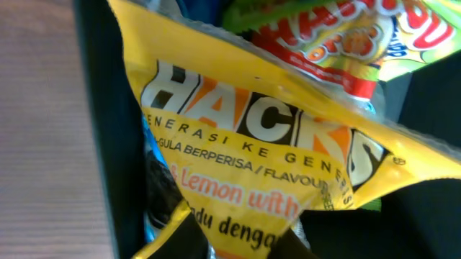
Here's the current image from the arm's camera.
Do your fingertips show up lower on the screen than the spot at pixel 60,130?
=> Yes
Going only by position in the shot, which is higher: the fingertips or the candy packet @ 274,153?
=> The candy packet @ 274,153
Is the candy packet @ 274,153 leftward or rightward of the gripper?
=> Right
